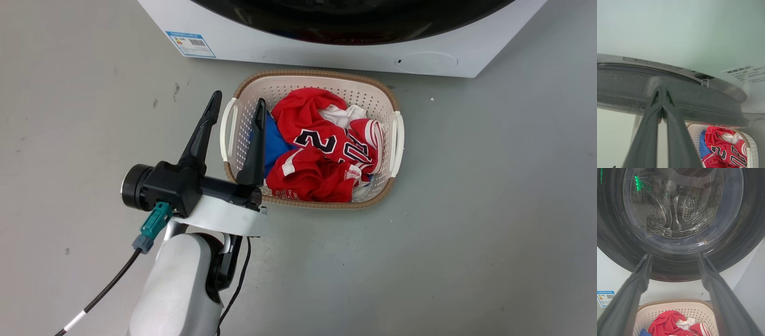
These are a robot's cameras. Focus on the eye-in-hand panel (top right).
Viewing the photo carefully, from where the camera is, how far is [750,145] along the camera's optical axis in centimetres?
43.6

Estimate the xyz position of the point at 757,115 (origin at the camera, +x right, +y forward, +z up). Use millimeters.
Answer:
(326, 556, -138)

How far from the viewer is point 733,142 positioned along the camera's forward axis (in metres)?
0.531

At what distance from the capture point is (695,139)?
62.5 cm

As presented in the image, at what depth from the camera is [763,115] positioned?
541 millimetres

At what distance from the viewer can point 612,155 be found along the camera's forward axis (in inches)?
18.20

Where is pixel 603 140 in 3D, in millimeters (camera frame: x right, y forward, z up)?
(-325, 432, -241)

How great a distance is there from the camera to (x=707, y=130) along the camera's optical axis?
612mm

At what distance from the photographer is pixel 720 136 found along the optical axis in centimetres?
56.9

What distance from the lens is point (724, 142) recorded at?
0.545 metres

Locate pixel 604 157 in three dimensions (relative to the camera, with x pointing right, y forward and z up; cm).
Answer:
(-32.6, 44.1, -31.7)

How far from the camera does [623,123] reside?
48.6 cm

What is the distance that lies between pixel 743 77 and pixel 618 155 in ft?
1.925
